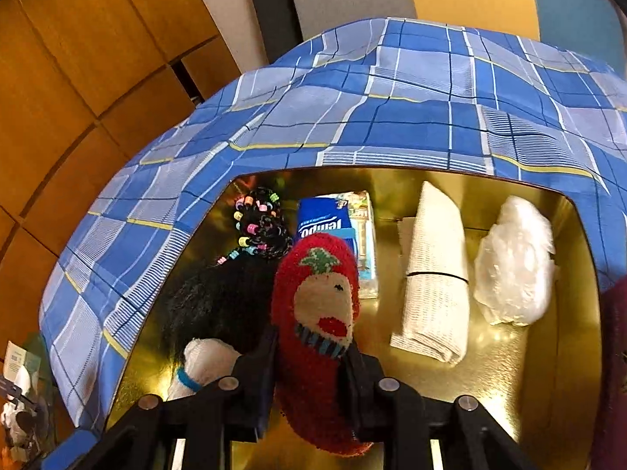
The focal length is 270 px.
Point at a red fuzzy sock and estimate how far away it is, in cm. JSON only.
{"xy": [315, 306], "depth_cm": 9.8}
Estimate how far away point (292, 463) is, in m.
0.132
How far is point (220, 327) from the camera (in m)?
0.161
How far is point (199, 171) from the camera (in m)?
0.327
